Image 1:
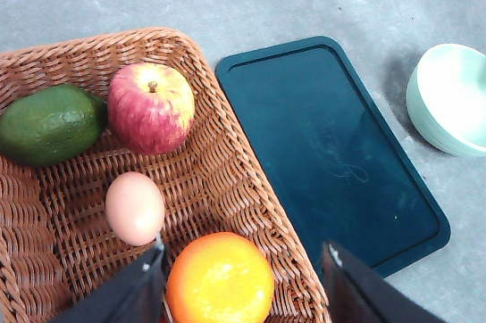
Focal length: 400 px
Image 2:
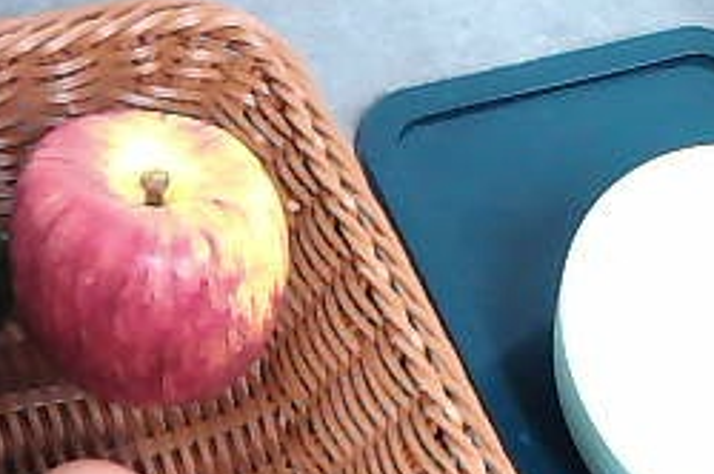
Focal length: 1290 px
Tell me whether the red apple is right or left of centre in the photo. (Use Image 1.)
Left.
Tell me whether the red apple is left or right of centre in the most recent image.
Left.
